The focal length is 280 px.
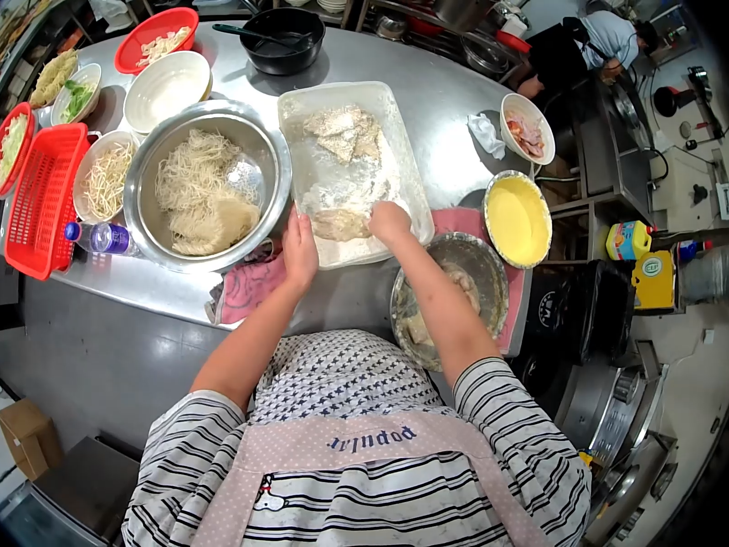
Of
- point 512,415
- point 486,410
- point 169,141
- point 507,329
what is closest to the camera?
point 512,415

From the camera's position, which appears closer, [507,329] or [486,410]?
[486,410]

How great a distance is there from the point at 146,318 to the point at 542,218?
1727 mm

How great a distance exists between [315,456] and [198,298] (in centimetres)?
48.0

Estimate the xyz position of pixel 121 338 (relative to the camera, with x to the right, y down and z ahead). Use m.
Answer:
(-1.346, 0.389, 1.097)

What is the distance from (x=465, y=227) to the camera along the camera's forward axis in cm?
64.9

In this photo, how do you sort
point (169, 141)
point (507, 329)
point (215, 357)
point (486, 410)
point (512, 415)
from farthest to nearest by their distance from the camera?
point (507, 329) > point (169, 141) > point (215, 357) > point (486, 410) > point (512, 415)

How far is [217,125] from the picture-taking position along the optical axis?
18.45 inches

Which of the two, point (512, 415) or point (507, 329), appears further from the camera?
point (507, 329)

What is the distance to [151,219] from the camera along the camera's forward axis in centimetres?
44.3

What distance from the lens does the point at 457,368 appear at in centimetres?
35.8

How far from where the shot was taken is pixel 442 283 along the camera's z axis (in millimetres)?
406

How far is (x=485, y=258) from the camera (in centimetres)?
57.9

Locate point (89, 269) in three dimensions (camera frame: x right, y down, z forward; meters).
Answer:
(-0.703, -0.002, 0.458)

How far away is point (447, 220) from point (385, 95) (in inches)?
12.79

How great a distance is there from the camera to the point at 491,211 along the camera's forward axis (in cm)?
64.1

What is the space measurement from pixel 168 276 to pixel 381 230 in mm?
466

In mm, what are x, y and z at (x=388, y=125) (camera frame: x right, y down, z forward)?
(58, -326, 559)

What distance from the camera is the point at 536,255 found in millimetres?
632

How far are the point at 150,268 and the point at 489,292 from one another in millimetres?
781

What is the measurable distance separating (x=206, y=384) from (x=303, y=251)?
25.5 cm

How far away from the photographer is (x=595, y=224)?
1093 millimetres

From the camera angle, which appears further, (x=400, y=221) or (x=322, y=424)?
(x=400, y=221)
